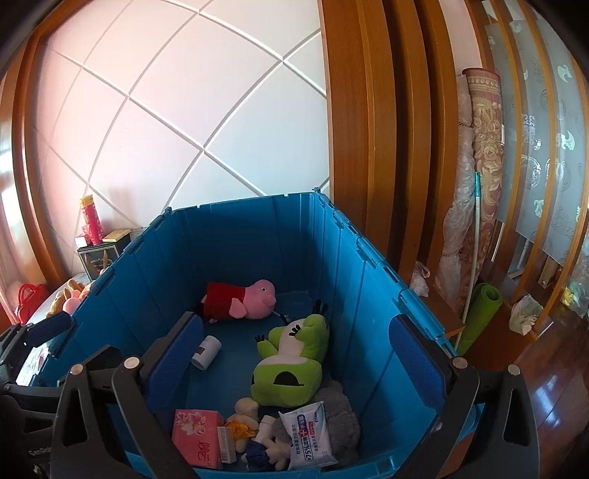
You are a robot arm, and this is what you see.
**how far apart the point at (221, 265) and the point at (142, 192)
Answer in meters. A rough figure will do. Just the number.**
0.52

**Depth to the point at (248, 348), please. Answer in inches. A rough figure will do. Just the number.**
17

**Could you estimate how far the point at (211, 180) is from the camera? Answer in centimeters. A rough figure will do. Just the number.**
70

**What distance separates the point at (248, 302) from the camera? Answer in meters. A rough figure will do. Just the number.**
0.46

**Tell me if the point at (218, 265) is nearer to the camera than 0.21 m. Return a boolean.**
False

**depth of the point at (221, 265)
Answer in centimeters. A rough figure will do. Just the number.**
50

